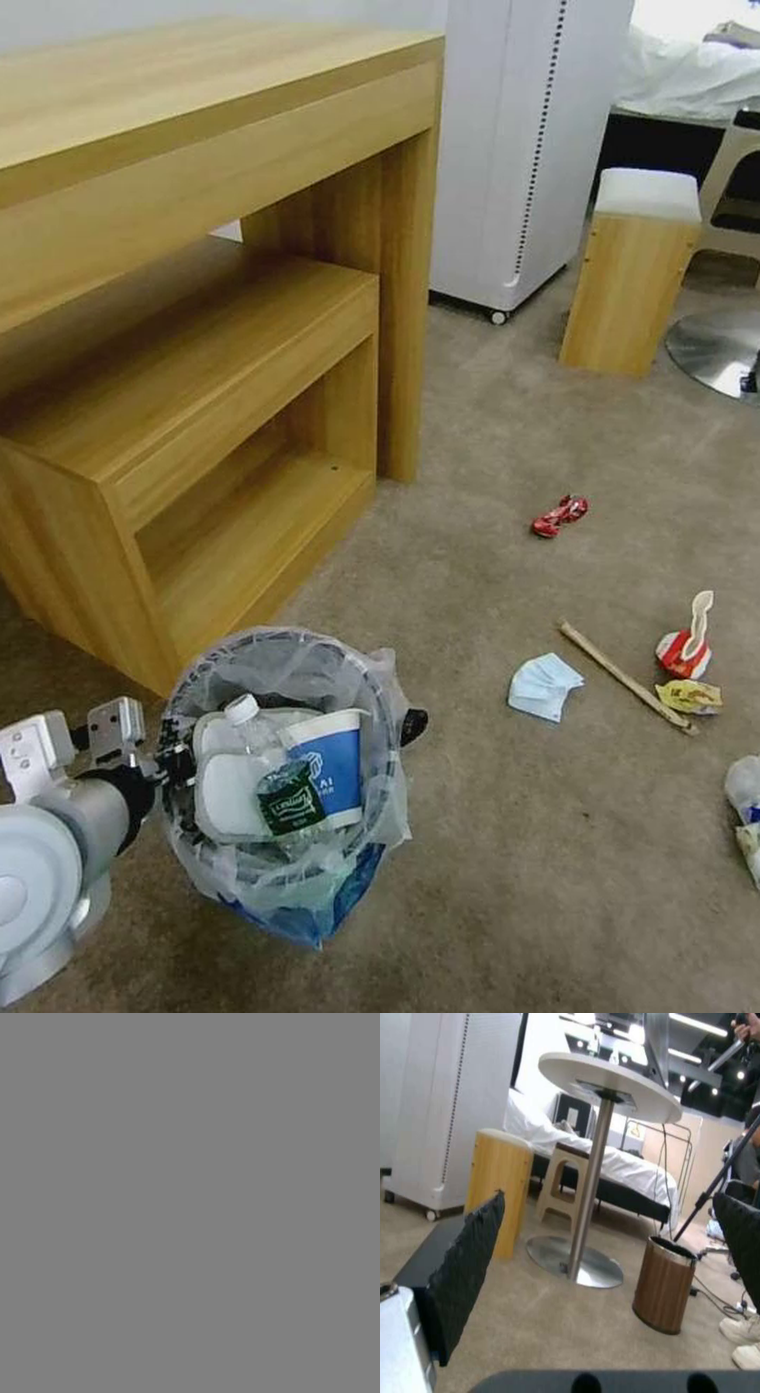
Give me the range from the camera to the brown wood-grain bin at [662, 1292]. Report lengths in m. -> approx. 0.89 meters
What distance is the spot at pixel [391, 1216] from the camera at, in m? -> approx. 1.07 meters
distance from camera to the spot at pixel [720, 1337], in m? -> approx. 1.05 meters
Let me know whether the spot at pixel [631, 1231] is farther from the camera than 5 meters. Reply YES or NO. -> NO
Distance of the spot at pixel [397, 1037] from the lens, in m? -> approx. 1.43 meters
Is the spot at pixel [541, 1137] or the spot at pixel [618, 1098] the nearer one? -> the spot at pixel [618, 1098]
